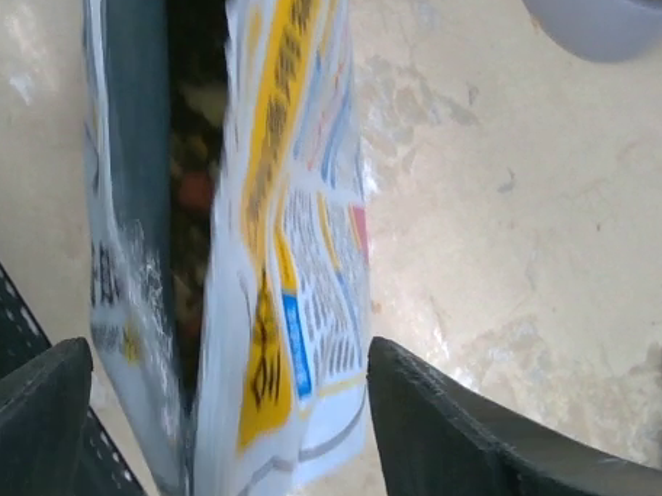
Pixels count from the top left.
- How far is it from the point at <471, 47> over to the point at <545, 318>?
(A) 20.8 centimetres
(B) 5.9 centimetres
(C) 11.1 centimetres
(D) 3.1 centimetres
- A
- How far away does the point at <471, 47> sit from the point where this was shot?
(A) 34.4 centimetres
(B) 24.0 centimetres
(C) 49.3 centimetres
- C
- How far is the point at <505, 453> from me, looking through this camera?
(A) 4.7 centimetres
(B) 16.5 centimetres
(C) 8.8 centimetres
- C
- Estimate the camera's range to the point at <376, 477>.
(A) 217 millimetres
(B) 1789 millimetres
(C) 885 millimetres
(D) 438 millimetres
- D
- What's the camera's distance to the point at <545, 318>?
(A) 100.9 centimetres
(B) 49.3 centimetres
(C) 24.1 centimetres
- B
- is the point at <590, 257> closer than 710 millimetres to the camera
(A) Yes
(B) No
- A
